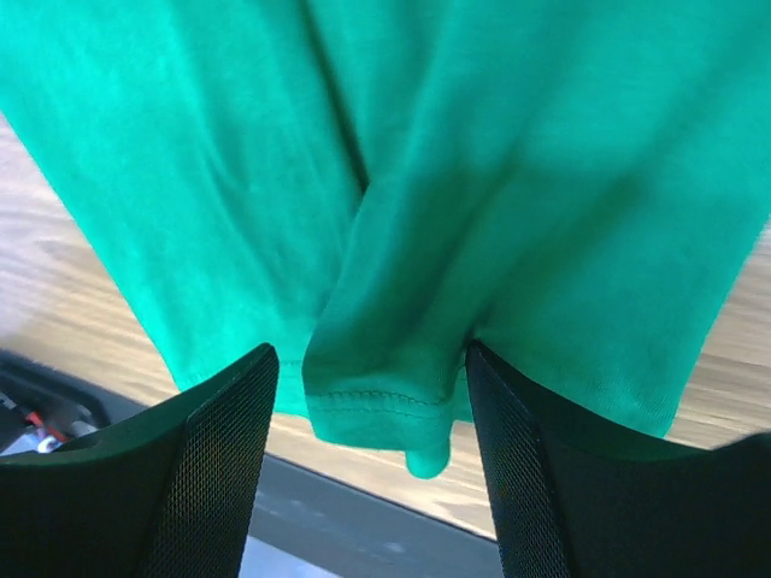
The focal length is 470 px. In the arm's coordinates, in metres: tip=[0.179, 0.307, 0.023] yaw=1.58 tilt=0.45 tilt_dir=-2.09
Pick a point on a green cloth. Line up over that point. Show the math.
Green cloth: at (368, 186)
Where the gripper would land: (369, 354)
Offset right in the image ≈ -0.005 m
Offset up in the image ≈ 0.049 m
Image right, in the arm's axes = (cos(yaw), sin(yaw)) = (cos(1.58), sin(1.58)) = (-0.009, 1.000)
Image up, in the arm's axes = (-sin(yaw), cos(yaw)) = (-1.000, -0.009)
Move = offset right × image right + offset up × image up = -0.005 × (-0.009, 1.000) + 0.049 × (-1.000, -0.009) = (-0.049, -0.005) m
Target = tip + move = (0.179, 0.307) + (-0.049, -0.005) = (0.130, 0.302) m
Length of the move = √((-0.049)² + (-0.005)²) = 0.049 m
Lined up already (within 0.02 m)? 0.049 ≥ 0.02, so no
